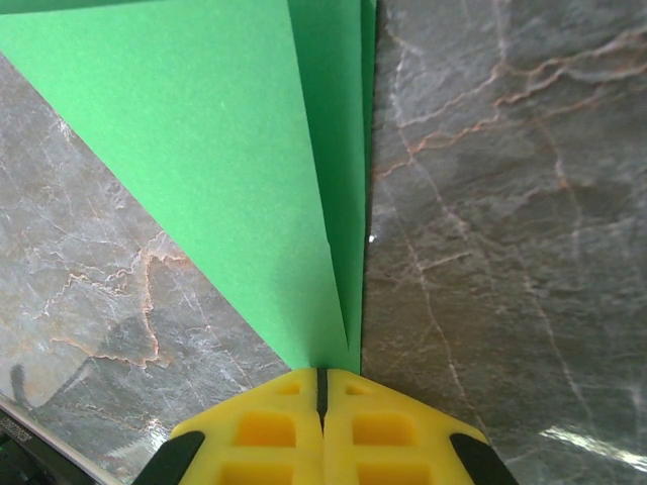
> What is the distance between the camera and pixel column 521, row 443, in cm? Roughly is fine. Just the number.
7
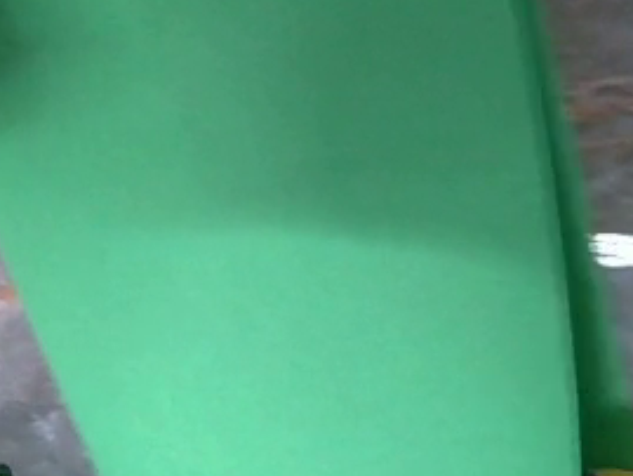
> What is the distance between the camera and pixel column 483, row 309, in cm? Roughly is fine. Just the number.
9
